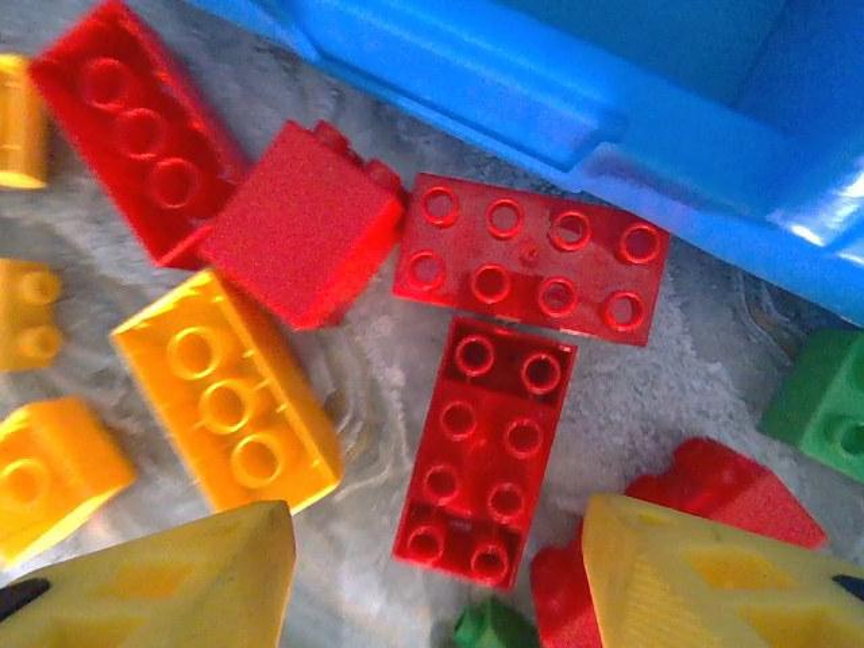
> real length of the red eight-stud brick? Tell me briefly.
62 millimeters.
> For a two-finger grasp, how wide is the red eight-stud brick? Tell me briefly.
roughly 31 millimeters
